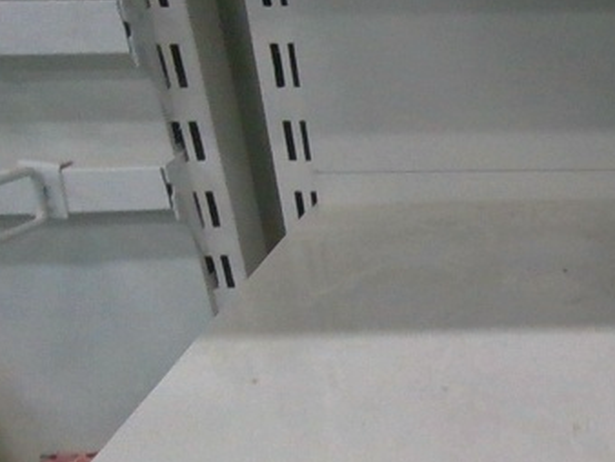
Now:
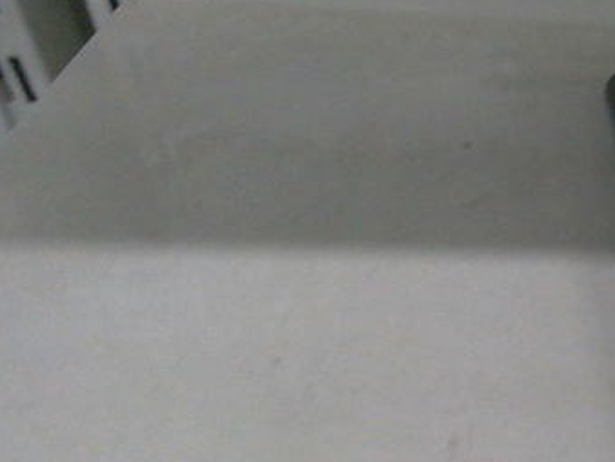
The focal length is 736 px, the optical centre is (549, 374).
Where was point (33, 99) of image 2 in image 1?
[232, 284]
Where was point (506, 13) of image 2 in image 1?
[585, 195]
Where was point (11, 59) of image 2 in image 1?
[223, 256]
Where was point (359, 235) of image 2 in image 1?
[493, 322]
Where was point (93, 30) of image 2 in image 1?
[284, 230]
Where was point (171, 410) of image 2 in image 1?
[377, 416]
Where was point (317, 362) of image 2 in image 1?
[473, 389]
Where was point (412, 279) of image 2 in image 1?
[534, 344]
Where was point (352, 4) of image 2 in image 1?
[470, 197]
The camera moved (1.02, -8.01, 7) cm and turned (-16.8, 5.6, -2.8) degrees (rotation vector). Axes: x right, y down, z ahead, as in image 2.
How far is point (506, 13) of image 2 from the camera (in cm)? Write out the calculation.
Match in image 1: (585, 195)
Lens distortion: small
With the camera's turn undone = (585, 195) rotated by (16.8, -5.6, 2.8) degrees = (528, -58)
Shift in y = -58 - 13 = -71 px
Pixels from centre = -58 - 374 = -432 px
Depth = (focal length × move down - pixels from centre × move ahead) / shift = (736 × (-8.01) - (-432) × 7) / (-71) = (-5895.36 - (-3024)) / (-71) = -2871.36 / (-71) = 40.4 cm
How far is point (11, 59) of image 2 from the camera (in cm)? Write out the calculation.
Match in image 1: (223, 256)
Lens distortion: small
With the camera's turn undone = (223, 256) rotated by (16.8, -5.6, 2.8) degrees = (105, -18)
Shift in x = 105 - 11 = 94 px
Pixels from centre = 105 - 549 = -444 px
Depth = (focal length × move right - pixels from centre × move ahead) / shift = (736 × 1.02 - (-444) × 7) / 94 = (750.72 - (-3108)) / 94 = 3858.72 / 94 = 41.1 cm
